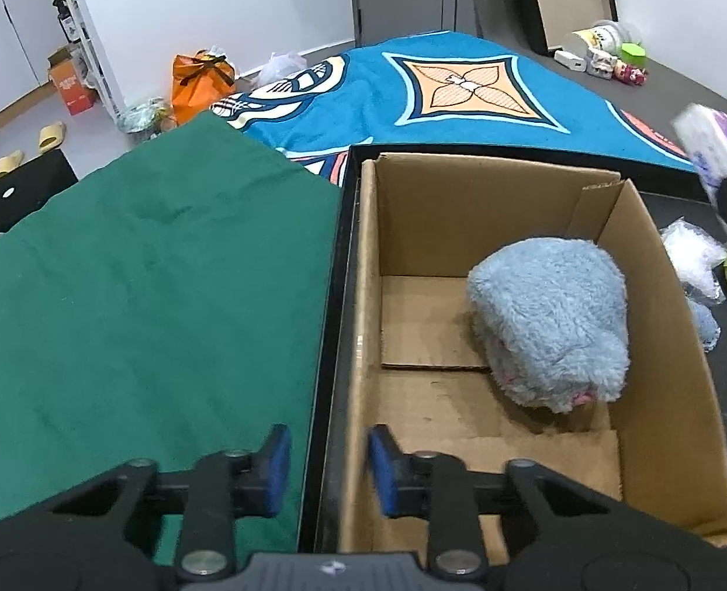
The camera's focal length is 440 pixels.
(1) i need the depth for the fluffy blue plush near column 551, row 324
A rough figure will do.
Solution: 18 cm.
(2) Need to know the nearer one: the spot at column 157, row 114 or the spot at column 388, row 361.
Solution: The spot at column 388, row 361.
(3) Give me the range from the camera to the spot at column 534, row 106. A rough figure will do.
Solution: 44 cm.
